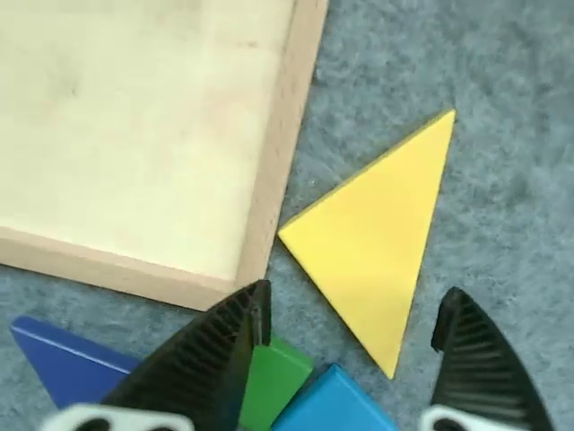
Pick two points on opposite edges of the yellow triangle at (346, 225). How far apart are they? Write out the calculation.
Actual size ≈ 4.3 cm
Edge pixels: (298, 214), (425, 245)
Size in pixels = √((425 − 298)² + (245 − 214)²) = 131 px
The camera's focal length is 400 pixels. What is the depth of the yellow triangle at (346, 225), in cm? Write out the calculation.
Distance from the camera = focal length × actual size ÷ size in pixels = 400 × 4.3 ÷ 131 = 13.1 cm
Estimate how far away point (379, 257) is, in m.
0.135
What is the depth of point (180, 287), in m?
0.139
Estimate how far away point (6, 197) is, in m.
0.139
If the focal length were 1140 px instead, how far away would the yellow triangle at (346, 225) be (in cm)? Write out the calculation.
Distance from the camera = focal length × actual size ÷ size in pixels = 1140 × 4.3 ÷ 131 = 37.4 cm
